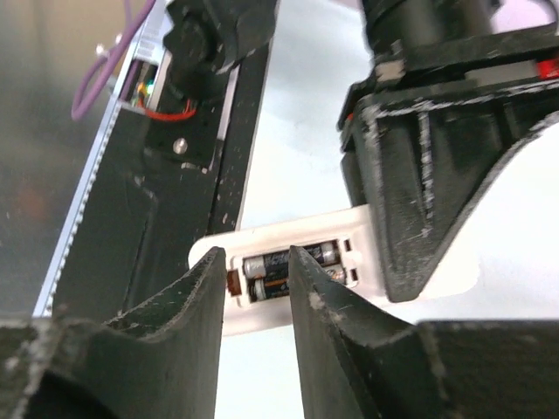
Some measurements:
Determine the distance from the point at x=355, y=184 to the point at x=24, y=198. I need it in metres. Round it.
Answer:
0.30 m
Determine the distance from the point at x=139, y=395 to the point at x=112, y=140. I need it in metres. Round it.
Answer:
0.37 m
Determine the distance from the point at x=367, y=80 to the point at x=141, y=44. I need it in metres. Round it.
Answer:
0.36 m
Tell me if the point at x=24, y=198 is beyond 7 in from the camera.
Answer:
yes
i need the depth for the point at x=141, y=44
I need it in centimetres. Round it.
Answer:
43 cm
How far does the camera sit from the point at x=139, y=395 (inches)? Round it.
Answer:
2 in
